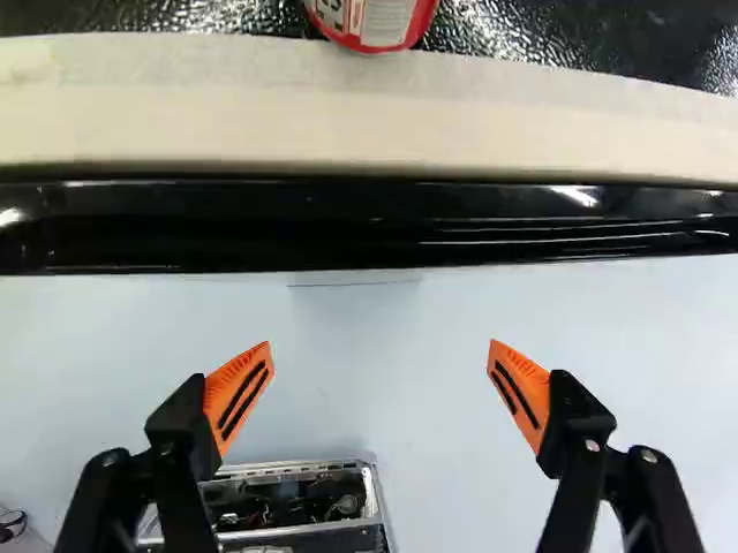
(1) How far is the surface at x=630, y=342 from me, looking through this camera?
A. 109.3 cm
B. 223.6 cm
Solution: A
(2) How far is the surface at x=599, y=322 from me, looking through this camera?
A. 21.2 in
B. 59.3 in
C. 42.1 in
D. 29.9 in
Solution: C
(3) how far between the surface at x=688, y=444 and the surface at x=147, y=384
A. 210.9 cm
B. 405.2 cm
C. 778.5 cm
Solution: A
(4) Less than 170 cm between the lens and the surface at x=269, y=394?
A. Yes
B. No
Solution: A
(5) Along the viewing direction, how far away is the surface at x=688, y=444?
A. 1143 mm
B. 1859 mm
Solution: A
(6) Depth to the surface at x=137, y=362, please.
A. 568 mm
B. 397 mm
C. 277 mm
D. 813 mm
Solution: D
